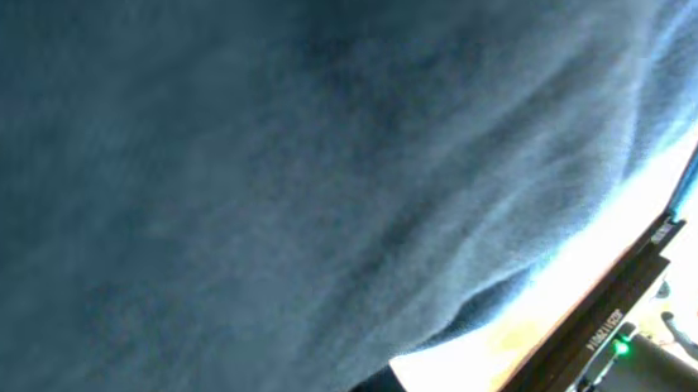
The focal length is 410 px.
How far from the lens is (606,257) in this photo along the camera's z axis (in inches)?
12.33

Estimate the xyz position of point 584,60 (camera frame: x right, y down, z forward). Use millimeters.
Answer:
(71, -41, 125)

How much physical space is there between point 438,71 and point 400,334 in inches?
2.90

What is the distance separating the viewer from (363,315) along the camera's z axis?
10.6 centimetres

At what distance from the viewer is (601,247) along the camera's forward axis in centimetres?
28.7

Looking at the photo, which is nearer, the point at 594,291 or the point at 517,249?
the point at 517,249

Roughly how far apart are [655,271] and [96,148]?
1.383 ft

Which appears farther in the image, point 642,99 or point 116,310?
point 642,99

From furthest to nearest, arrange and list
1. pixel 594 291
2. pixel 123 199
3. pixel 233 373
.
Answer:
pixel 594 291, pixel 233 373, pixel 123 199

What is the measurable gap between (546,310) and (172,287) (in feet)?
0.840

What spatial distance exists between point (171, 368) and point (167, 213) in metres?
0.033

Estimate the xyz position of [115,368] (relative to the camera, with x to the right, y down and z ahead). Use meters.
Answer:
(-0.041, 0.030, 0.070)

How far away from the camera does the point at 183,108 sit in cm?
6.1

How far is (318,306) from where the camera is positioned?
96mm

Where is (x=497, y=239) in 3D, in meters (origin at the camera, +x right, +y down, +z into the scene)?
(0.049, 0.014, 0.138)

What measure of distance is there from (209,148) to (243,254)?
23mm

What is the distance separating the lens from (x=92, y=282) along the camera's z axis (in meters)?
0.062

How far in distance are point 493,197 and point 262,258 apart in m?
0.076

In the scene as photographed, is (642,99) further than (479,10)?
Yes

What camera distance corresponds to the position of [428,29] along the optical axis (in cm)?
8.4

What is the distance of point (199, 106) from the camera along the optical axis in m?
0.063

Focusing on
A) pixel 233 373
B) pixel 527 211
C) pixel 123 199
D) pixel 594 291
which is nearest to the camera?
pixel 123 199

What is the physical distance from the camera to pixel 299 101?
0.242 ft
